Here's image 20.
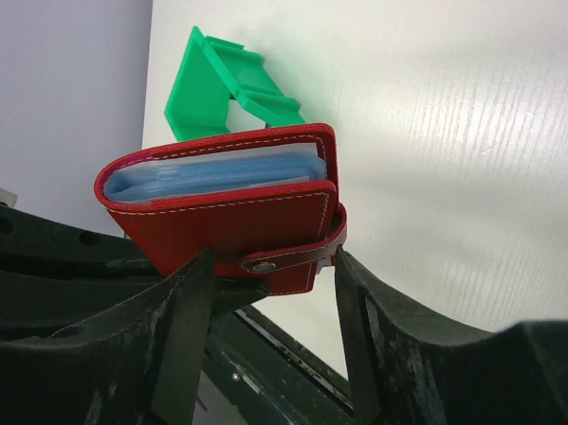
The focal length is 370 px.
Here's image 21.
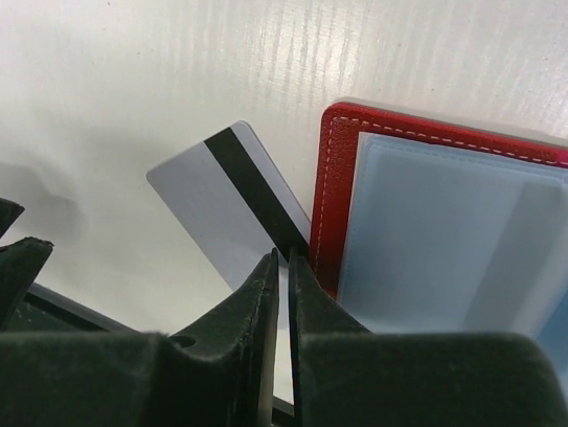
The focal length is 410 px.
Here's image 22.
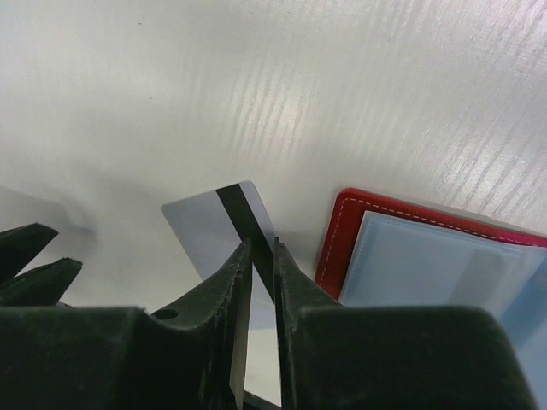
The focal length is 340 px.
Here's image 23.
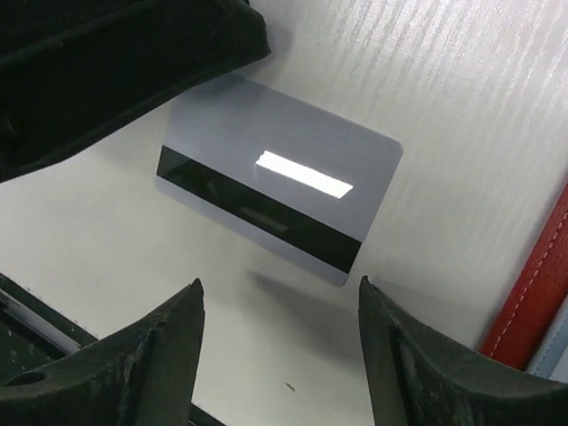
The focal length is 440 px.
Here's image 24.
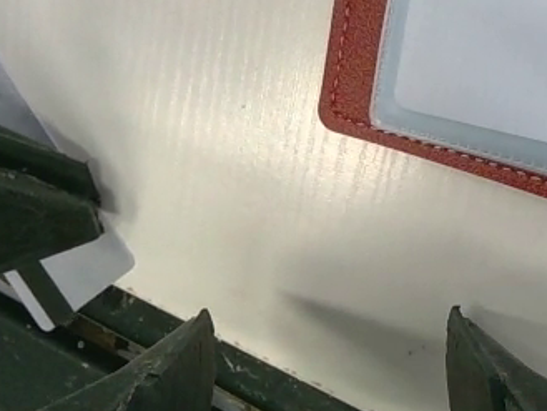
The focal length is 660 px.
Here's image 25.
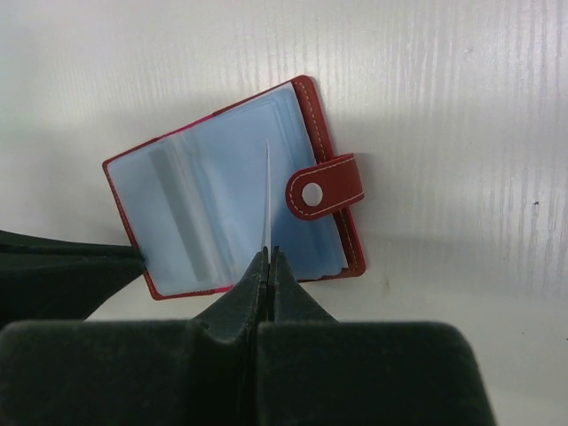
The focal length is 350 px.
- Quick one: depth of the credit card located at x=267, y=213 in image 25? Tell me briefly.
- Around 18.3 cm.
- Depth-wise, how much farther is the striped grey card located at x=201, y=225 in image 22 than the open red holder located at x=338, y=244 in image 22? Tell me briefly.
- Around 2.2 cm, I think.
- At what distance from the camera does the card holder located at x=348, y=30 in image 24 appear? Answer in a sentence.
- That's 13.8 cm.
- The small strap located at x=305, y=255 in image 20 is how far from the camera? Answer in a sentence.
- Its depth is about 15.3 cm.
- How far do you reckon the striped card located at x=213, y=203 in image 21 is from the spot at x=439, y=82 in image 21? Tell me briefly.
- Best guess: 8.9 cm.
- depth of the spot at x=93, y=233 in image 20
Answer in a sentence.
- The spot at x=93, y=233 in image 20 sits about 17.1 cm away.
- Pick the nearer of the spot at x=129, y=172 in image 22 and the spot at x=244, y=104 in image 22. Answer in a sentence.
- I'd say the spot at x=244, y=104 in image 22.
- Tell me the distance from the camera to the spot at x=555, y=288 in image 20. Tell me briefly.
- Depth: 22.7 cm.
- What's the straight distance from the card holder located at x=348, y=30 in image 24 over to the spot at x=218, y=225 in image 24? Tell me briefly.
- Somewhere around 6.3 cm.
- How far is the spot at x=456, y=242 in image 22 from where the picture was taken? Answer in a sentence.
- I'd estimate 12.5 cm.
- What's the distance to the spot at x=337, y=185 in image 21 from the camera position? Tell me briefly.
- About 12.1 cm.
